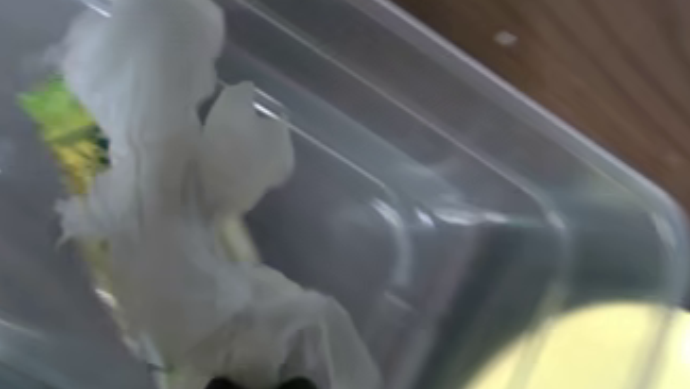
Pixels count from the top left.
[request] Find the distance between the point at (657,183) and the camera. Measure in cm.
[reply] It's 31.1 cm away.
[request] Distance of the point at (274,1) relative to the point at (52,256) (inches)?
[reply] Estimated: 4.6 in.
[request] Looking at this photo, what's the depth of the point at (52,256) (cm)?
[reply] 21.4 cm from the camera.
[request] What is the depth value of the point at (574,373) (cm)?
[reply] The camera is 28.5 cm from the point at (574,373).
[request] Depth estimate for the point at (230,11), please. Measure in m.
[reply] I'd say 0.238 m.
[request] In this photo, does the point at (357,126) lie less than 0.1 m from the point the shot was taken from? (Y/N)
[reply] N
